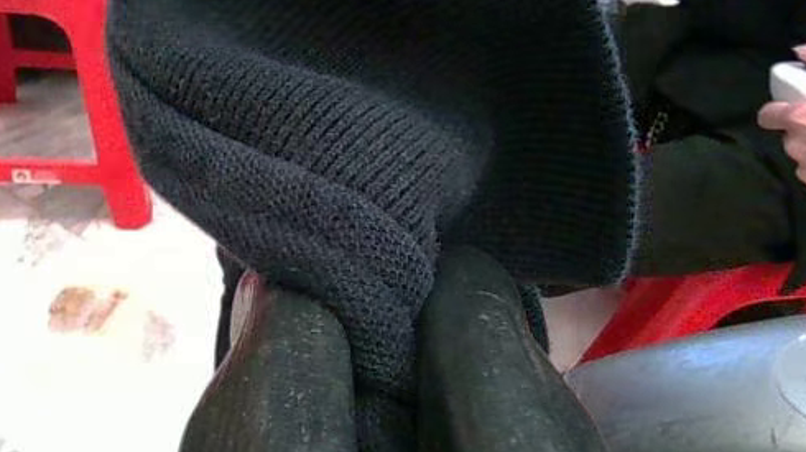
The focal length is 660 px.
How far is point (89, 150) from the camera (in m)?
1.149
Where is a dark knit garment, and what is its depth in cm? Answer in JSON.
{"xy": [367, 79], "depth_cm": 8.6}
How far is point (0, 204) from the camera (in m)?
1.045
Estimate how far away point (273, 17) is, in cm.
8.5
